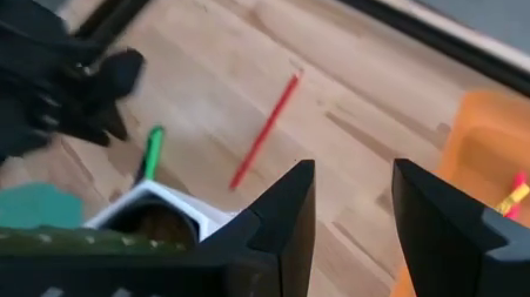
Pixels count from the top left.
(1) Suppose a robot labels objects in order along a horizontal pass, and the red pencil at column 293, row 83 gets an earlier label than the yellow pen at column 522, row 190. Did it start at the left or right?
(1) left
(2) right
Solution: 1
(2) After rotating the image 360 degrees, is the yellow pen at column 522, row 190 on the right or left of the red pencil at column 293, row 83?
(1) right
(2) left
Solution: 1
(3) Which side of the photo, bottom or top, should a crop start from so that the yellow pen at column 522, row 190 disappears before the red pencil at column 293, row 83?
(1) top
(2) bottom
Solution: 2
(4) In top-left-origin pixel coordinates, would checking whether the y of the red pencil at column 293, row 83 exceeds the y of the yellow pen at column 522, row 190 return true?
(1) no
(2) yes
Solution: 1
